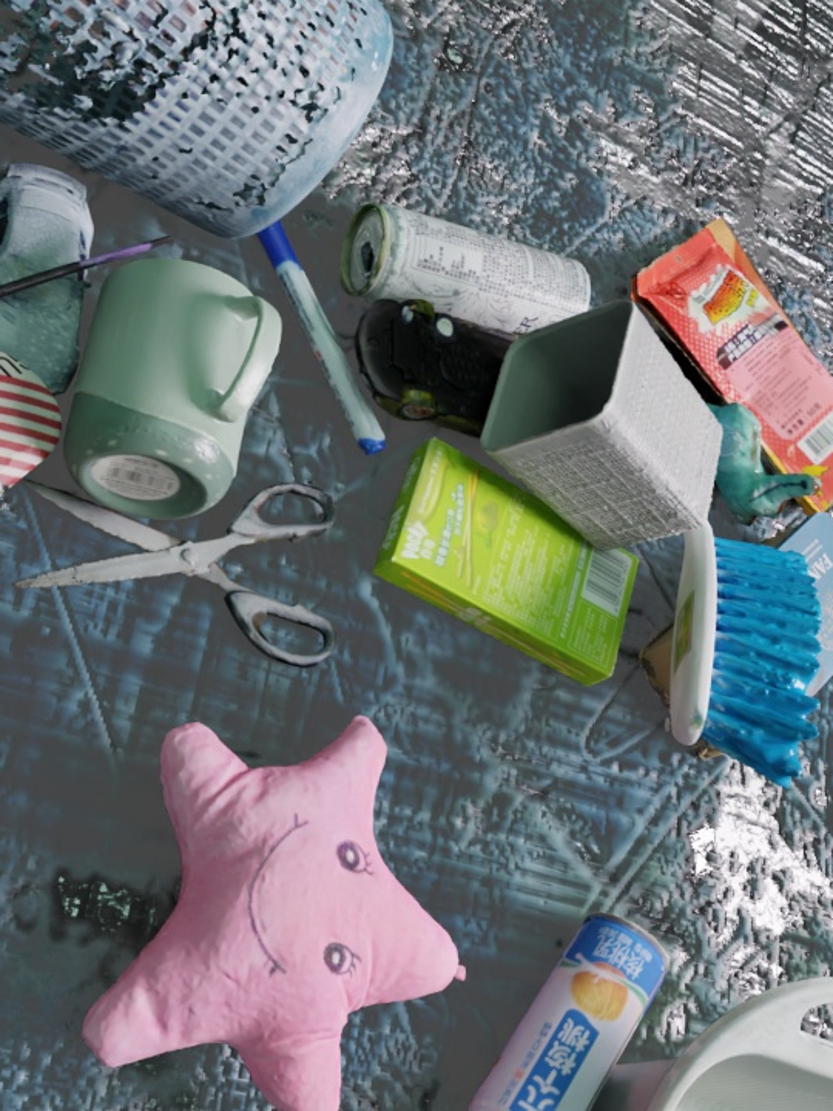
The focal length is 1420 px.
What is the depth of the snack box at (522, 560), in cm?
82.4
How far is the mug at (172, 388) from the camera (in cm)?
68.7
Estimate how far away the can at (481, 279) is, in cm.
85.0
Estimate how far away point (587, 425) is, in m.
0.765
